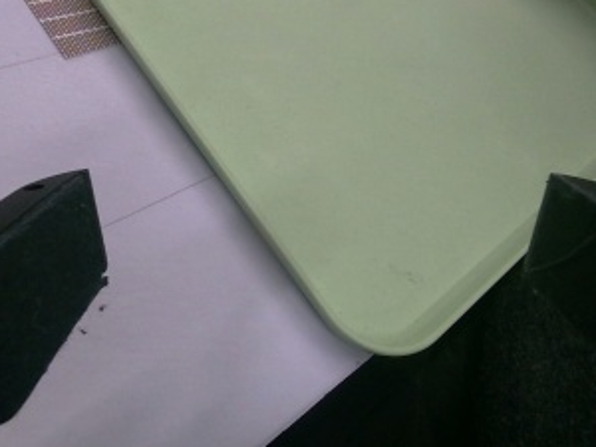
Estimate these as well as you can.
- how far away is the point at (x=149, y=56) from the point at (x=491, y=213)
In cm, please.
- The distance is about 19.8 centimeters.
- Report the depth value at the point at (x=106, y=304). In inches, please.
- I'd estimate 6.3 inches.
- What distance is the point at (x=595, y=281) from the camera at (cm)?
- It's about 7.0 centimeters away.
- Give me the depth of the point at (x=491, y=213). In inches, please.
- 9.4 inches.
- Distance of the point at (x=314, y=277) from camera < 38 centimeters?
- yes
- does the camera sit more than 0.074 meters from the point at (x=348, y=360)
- yes
